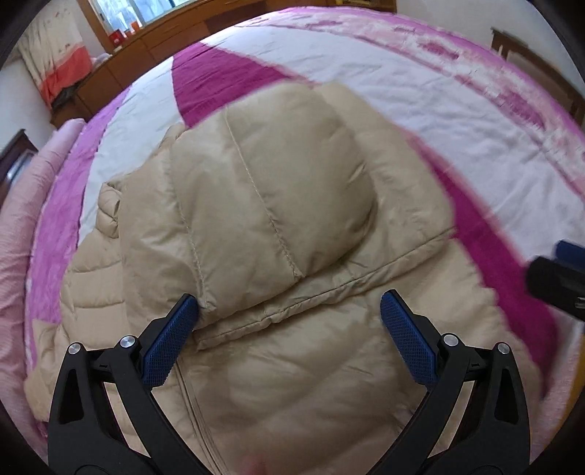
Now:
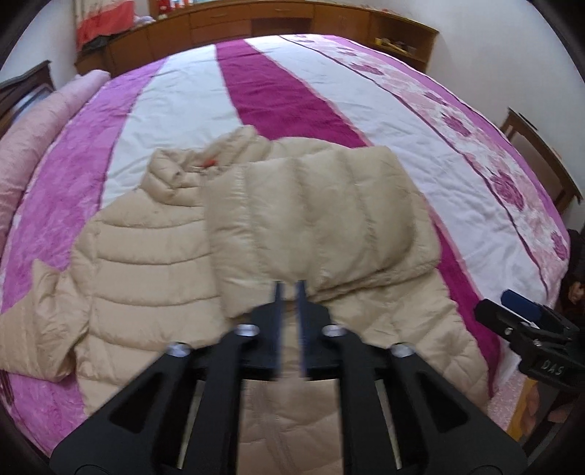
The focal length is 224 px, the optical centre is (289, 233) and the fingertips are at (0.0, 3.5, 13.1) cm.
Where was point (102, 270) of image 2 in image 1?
[78, 318]
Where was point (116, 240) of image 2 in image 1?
[82, 286]
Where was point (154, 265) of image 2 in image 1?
[112, 304]
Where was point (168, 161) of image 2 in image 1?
[111, 192]
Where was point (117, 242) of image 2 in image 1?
[83, 288]
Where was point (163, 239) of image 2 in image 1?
[114, 276]
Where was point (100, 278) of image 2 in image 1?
[78, 326]
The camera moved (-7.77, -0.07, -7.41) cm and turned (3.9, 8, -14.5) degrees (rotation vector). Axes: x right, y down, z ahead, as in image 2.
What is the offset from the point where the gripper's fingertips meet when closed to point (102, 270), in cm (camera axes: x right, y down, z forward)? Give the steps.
In image 1: (78, 318)
Lens distortion: too large to triangulate
Depth by eye ≈ 19.5 cm
Right of the camera ≈ -22.5 cm
Down from the camera ≈ 4.5 cm
From the fingertips = (right, down, depth) - fingertips = (-22.5, 4.5, 19.5) - (0.0, 3.5, 13.1) = (-22.5, 1.0, 6.4) cm
Would the fingertips close on that exact spot? no
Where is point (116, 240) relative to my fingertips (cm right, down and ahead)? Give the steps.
In image 1: (82, 286)
Lens distortion: too large to triangulate
Depth by eye ≈ 21.6 cm
Right of the camera ≈ -21.6 cm
Down from the camera ≈ 0.9 cm
From the fingertips = (right, down, depth) - fingertips = (-21.6, 0.9, 21.6) - (0.0, 3.5, 13.1) = (-21.6, -2.6, 8.5) cm
Would the fingertips close on that exact spot? no
